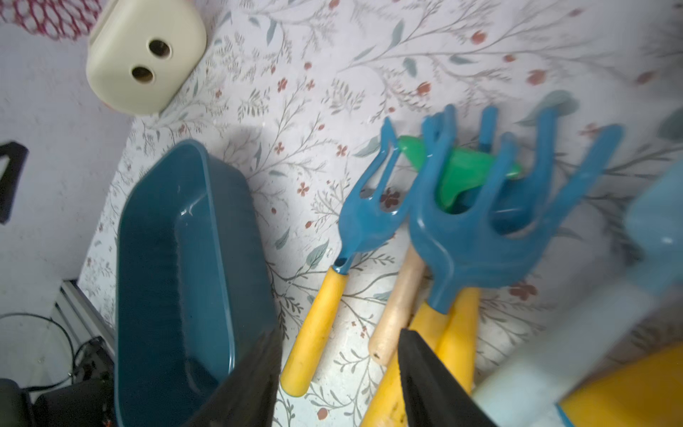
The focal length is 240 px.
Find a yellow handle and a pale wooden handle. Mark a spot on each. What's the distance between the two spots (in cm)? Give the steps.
Yellow handle: at (311, 338), depth ≈ 18.6 cm
Pale wooden handle: at (382, 344), depth ≈ 16.7 cm
Gap across the image ≈ 5.2 cm
Depth gap = 18.6 − 16.7 = 1.9 cm
Straight-line distance = √(gap across the image² + depth gap²) = √(5.2² + 1.9²) = 5.5 cm
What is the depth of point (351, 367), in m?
0.194
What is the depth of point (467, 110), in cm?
19.0
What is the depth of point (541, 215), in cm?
13.5
